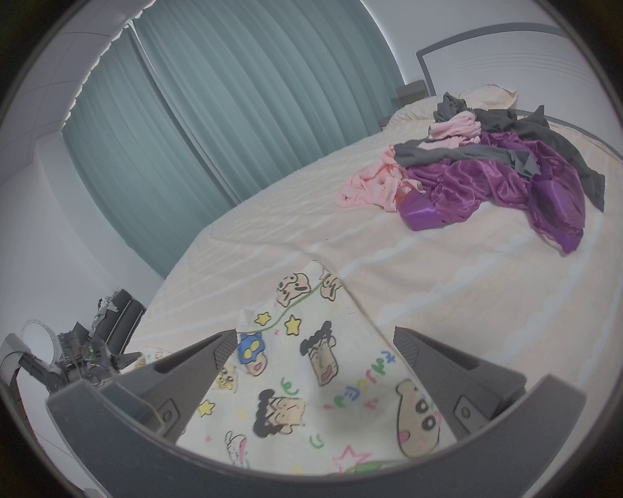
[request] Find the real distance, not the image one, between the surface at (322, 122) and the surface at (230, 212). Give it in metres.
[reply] 0.970 metres
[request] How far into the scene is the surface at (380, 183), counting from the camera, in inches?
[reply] 11.5 inches
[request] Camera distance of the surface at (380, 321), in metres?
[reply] 0.143 metres
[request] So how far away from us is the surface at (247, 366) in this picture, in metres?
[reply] 0.168 metres
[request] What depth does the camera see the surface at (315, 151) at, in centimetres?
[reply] 123.5 centimetres
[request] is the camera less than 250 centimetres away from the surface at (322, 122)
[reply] yes
